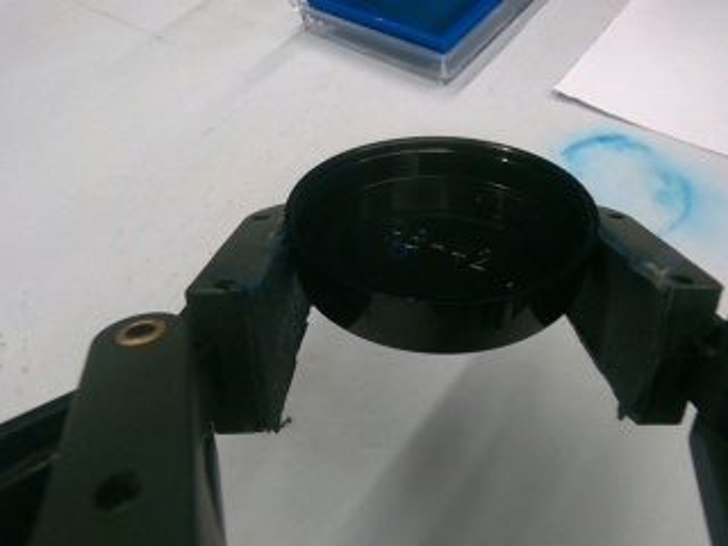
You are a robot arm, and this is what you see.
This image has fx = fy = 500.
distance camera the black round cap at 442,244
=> about 9.4 centimeters
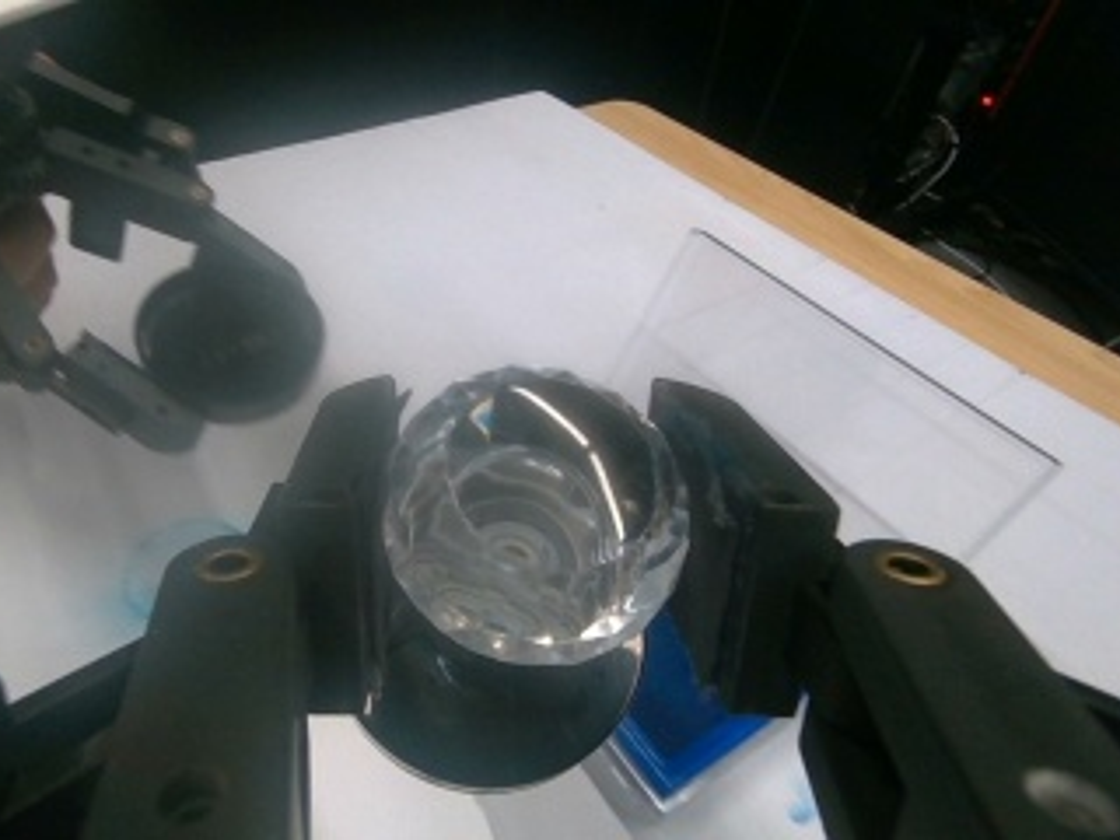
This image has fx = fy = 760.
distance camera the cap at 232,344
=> about 22.1 centimeters
